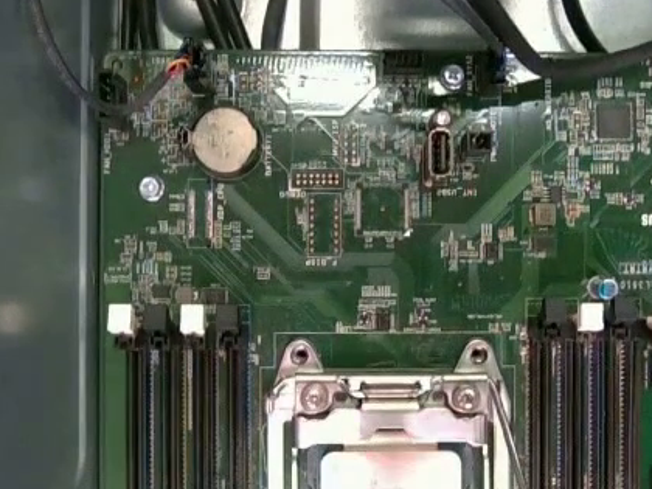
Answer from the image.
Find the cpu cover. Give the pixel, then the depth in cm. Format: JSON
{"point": [286, 477], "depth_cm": 18.8}
